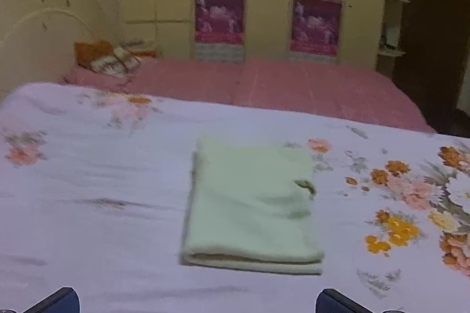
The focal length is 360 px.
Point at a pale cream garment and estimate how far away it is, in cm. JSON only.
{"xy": [254, 206], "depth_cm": 54.6}
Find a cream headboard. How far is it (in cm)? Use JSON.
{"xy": [29, 30], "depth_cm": 142.5}
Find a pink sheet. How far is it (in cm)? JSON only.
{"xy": [270, 85], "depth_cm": 176.5}
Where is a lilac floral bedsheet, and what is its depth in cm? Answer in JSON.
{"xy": [82, 208], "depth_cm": 53.8}
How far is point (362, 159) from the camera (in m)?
0.67
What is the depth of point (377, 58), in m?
2.74
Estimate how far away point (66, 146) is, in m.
0.67
